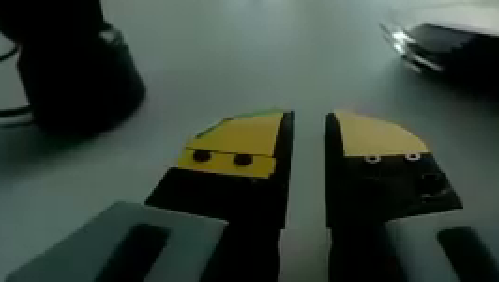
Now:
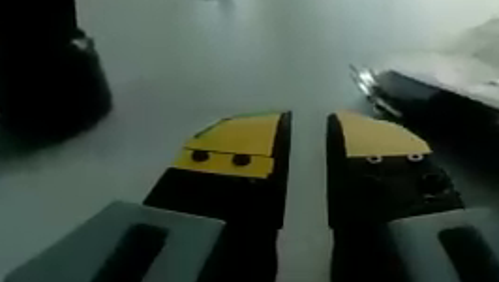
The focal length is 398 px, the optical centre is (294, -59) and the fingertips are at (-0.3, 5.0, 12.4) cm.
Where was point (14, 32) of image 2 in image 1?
[39, 33]
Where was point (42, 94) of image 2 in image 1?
[73, 92]
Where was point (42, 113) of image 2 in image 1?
[75, 111]
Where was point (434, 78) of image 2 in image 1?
[469, 25]
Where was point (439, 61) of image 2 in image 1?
[471, 10]
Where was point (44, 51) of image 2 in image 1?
[71, 48]
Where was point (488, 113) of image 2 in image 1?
out of view
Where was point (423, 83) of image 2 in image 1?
[457, 30]
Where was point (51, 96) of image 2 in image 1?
[83, 93]
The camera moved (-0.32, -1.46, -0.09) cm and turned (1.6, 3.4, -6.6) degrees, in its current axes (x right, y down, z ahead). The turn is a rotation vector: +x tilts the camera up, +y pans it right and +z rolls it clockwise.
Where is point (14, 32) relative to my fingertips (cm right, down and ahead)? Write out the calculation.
Same point in image 1: (39, 33)
Lens distortion: too large to triangulate
Depth by eye ≈ 18.7 cm
Right of the camera ≈ -16.5 cm
Down from the camera ≈ 5.4 cm
Offset = (right, down, depth) - fingertips = (-16.5, 5.4, 18.7) - (-0.3, 5.0, 12.4) = (-16.2, 0.4, 6.3) cm
Between the fingers? no
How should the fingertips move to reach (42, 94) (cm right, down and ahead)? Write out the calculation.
Same point in image 1: (73, 92)
Lens distortion: too large to triangulate
Depth by eye ≈ 19.5 cm
Right of the camera ≈ -15.5 cm
Down from the camera ≈ 9.4 cm
Offset = (right, down, depth) - fingertips = (-15.5, 9.4, 19.5) - (-0.3, 5.0, 12.4) = (-15.2, 4.4, 7.1) cm
Between the fingers? no
